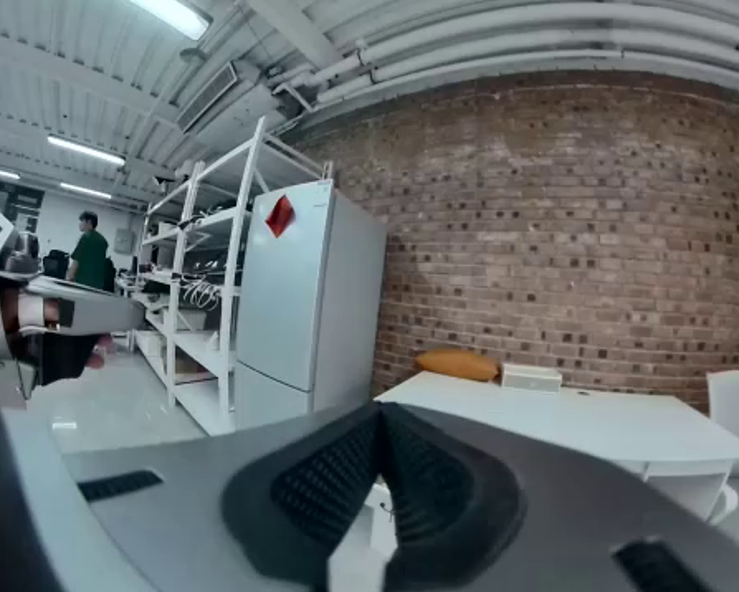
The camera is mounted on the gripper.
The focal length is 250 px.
Where in the image can you see a desk? (581, 424)
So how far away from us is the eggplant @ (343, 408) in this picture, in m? eggplant not found
